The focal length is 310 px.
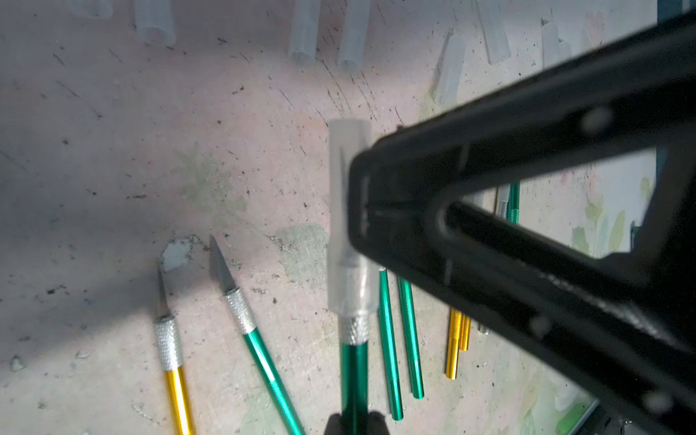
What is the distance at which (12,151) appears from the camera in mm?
107

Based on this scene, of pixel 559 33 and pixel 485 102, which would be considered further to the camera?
pixel 559 33

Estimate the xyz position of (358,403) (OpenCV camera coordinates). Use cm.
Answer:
(0.3, 4.9, 8.5)

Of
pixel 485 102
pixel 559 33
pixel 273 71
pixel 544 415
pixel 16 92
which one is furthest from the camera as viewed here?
pixel 544 415

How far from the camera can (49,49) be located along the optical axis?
4.35 inches

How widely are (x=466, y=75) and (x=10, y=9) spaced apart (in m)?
0.21

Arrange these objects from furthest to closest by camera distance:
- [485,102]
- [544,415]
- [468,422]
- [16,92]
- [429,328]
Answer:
[544,415], [468,422], [429,328], [16,92], [485,102]

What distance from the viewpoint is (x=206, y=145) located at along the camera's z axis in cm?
13.5

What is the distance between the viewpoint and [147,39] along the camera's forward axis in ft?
0.41

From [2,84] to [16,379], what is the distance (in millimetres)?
92

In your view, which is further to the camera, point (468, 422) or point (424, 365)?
point (468, 422)

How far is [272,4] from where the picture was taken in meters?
0.15

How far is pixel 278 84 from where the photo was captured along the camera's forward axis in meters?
0.15

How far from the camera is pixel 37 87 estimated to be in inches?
4.30

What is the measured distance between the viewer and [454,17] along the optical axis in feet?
0.66

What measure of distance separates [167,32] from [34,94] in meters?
0.05

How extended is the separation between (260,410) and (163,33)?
0.16 metres

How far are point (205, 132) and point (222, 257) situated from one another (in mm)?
50

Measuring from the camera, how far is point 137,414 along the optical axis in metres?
0.12

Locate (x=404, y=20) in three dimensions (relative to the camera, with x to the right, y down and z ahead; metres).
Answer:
(0.032, -0.103, 0.182)

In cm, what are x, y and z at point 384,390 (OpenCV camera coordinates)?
(2.3, 10.2, 18.9)

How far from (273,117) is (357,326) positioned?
102 millimetres

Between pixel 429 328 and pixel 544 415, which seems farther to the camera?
pixel 544 415
